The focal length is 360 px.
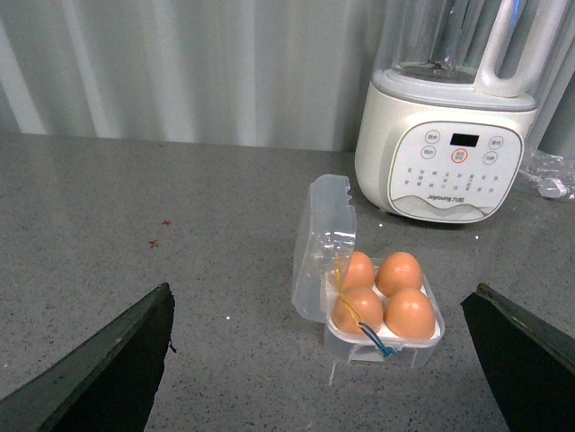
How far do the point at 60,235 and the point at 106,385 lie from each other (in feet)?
1.47

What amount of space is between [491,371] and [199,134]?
0.68m

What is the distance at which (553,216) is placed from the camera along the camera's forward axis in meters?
0.55

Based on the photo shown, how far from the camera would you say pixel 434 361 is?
12.11 inches

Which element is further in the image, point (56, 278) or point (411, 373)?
point (56, 278)

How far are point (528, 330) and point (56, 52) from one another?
79.5 cm

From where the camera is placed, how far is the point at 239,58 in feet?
2.05

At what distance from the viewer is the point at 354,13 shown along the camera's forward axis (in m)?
0.57

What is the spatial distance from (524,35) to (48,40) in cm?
73.5

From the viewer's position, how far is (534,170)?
61.2cm

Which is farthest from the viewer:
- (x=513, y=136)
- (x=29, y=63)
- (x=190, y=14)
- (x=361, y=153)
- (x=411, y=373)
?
(x=29, y=63)

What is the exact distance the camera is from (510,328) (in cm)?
8.1

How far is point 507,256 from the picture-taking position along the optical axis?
1.488 ft

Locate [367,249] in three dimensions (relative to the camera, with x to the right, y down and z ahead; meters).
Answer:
(0.101, 0.035, 0.449)

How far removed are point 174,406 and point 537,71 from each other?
0.50 meters

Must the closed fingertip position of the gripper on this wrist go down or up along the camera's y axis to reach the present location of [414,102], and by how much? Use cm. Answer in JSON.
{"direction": "up", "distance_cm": 15.9}

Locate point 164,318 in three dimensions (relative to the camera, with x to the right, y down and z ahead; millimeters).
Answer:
(-32, 25, 92)

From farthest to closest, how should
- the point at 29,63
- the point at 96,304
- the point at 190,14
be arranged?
the point at 29,63
the point at 190,14
the point at 96,304

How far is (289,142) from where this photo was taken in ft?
2.26

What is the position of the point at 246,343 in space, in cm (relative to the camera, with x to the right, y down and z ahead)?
(-3.6, 10.7, 31.4)

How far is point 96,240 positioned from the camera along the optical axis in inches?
17.13

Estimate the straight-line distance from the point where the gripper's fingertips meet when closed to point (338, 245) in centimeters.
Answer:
15.9

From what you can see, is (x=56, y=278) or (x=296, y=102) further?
(x=296, y=102)

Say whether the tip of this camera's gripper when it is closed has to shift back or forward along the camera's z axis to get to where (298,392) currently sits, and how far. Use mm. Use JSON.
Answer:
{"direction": "forward", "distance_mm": 175}

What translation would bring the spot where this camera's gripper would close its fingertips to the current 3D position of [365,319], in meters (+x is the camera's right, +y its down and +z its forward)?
(0.053, 0.056, 0.183)

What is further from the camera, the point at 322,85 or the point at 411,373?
the point at 322,85

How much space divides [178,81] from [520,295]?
2.034 ft
